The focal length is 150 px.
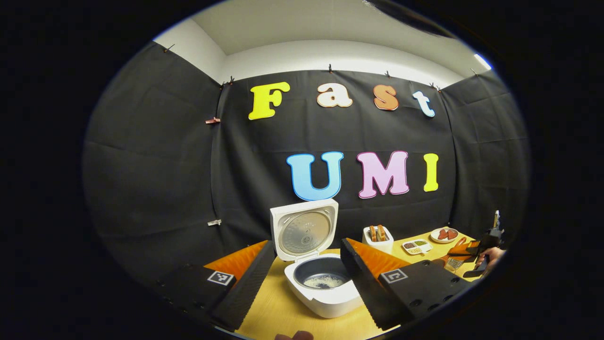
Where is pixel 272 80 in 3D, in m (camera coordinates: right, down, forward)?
(-0.212, -0.760, 0.911)

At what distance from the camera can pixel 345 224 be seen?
32.69 inches

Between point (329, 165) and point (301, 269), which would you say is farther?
point (329, 165)

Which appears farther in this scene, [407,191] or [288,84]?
[288,84]

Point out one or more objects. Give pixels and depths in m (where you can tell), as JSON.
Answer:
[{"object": "counter", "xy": [279, 311]}, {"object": "rice cooker", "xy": [321, 283], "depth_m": 0.409}, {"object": "white holder", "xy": [379, 238], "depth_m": 0.569}]

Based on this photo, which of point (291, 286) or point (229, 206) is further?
point (229, 206)

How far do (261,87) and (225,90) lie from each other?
0.315 m

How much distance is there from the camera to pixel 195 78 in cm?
62.5

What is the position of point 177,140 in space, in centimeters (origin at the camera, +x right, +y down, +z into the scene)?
(-65.8, -19.1, 58.0)

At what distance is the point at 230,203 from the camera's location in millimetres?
863

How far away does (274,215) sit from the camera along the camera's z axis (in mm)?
405

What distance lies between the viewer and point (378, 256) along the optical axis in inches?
3.78

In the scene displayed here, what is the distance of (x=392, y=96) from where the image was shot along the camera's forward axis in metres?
0.830

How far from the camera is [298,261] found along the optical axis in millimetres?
464

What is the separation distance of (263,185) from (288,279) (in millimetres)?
613

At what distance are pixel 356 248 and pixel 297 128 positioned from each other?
2.805 feet

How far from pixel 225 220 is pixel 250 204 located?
0.222 m

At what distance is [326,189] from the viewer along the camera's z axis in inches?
33.64
